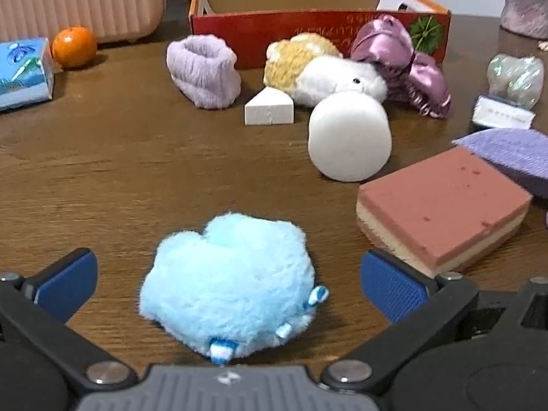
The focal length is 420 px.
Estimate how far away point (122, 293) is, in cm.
22.3
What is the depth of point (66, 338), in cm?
6.9
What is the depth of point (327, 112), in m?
0.277
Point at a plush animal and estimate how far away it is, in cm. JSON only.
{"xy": [308, 67], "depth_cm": 36.8}
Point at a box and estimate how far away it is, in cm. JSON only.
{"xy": [252, 18], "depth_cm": 45.6}
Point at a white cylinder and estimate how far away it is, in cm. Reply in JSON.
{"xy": [351, 140], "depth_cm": 27.6}
